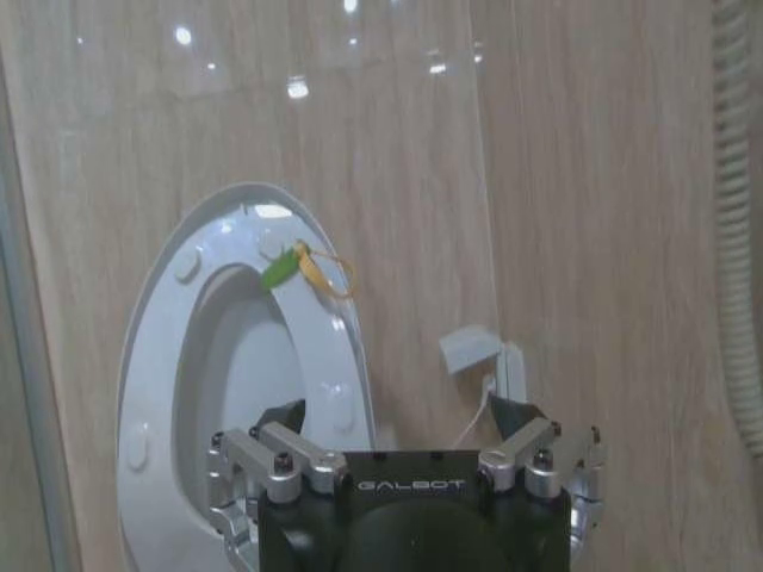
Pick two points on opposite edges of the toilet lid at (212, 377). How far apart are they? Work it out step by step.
True span ~ 36.7 cm
Opposite edges: (121, 377), (366, 377)
Apparent span = 366 - 121 = 245 px
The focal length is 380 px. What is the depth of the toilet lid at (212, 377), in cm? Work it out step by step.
Distance from the camera = focal length * true span / apparent span = 380 * 36.7 / 245 = 56.9 cm
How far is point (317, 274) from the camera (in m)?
0.535
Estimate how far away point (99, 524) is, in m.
0.921
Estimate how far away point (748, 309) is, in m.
0.240
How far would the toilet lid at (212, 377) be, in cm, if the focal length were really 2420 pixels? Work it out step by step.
Distance from the camera = focal length * true span / apparent span = 2420 * 36.7 / 245 = 362.5 cm
